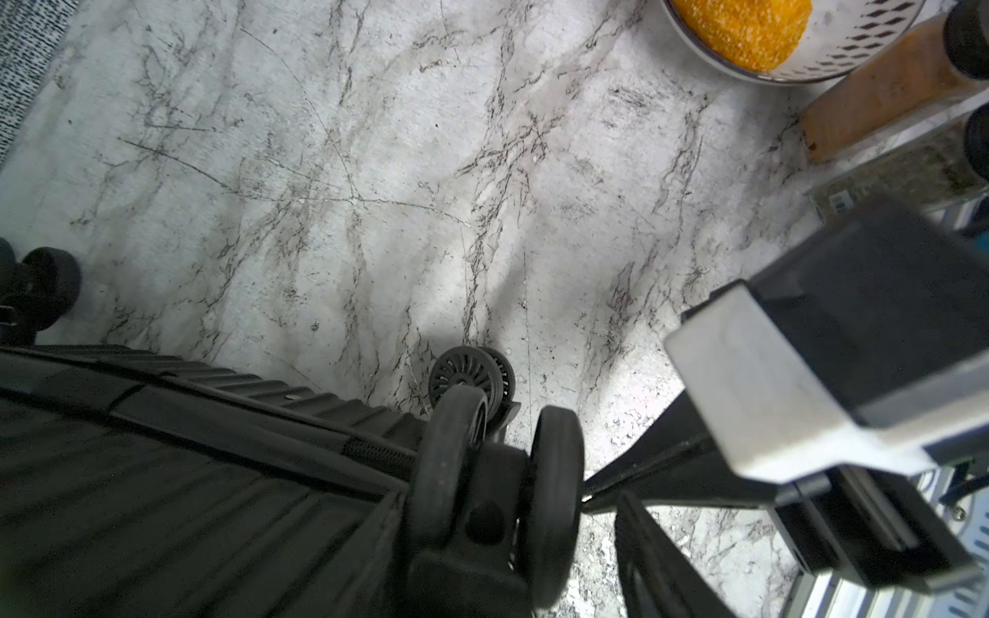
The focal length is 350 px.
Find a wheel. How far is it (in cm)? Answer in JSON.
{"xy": [547, 526], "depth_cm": 8.1}
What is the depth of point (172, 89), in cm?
25.2
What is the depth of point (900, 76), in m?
0.21
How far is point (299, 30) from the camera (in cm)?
25.5
